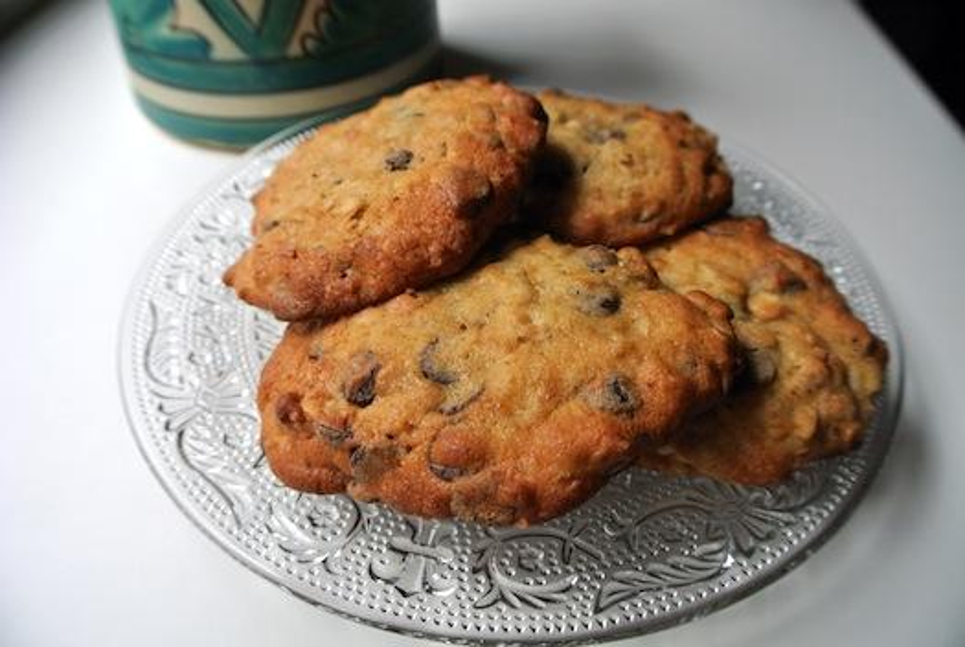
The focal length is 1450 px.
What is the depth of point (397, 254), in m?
0.26
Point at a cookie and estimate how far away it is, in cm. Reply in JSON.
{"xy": [495, 385], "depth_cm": 24.9}
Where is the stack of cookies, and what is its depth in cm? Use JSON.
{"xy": [535, 309], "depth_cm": 25.9}
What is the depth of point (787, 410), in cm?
26.3
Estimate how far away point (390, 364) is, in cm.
25.4
